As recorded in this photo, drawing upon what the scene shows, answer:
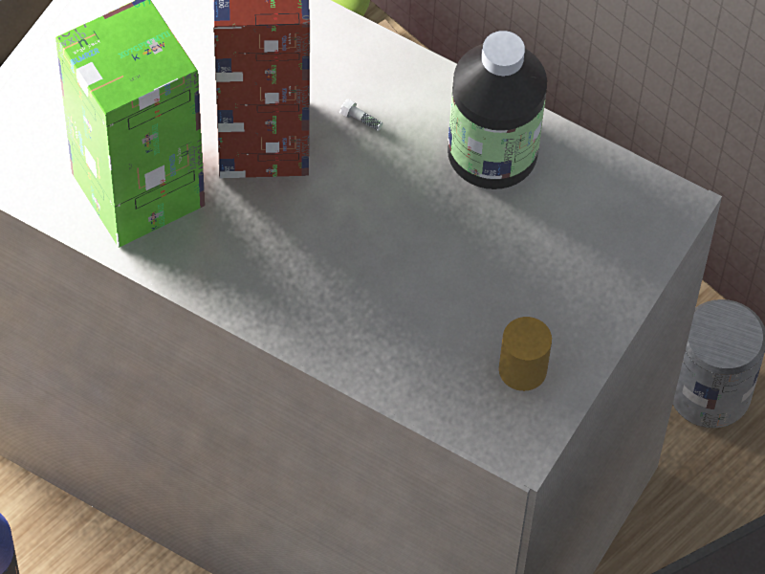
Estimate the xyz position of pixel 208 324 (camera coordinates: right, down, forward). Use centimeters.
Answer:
(-12.7, 2.8, 223.3)

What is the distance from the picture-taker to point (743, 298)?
3215 millimetres

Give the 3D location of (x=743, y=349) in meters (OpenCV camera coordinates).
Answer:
(0.311, 0.054, 2.630)

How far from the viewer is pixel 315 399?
223.7 centimetres

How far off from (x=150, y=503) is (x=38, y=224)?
15.55 inches

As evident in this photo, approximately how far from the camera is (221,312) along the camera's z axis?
7.324ft

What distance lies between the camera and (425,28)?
336.5cm

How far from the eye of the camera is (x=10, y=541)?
8.171ft

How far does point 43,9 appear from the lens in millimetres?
2862

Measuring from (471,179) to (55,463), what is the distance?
1.769 ft

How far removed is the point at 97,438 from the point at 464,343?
433 millimetres

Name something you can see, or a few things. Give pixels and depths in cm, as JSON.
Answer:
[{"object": "can", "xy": [720, 364], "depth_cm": 262.2}, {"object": "bolt", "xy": [360, 115], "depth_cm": 230.7}]

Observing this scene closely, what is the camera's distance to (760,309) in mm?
3201

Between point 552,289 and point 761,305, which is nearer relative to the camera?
point 552,289

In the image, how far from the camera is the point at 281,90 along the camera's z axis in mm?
2187

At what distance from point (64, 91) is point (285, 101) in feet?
0.519

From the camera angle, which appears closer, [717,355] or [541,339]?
[541,339]

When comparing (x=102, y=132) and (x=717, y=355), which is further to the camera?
(x=717, y=355)
